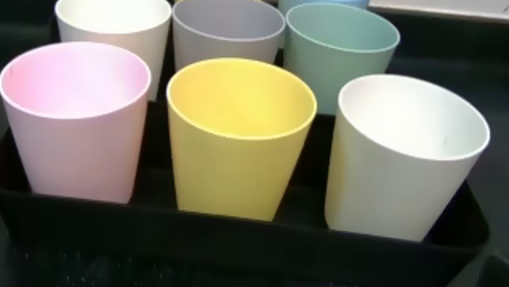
Q1. If image x increased to the left instead, would the x of the pink cup at [76, 82] minus the x of the yellow cup at [242, 103] be positive or negative?
A1. positive

Q2. Pushed sideways the long way to the frame's border, which border does the pink cup at [76, 82] hit, right or left?
A2. right

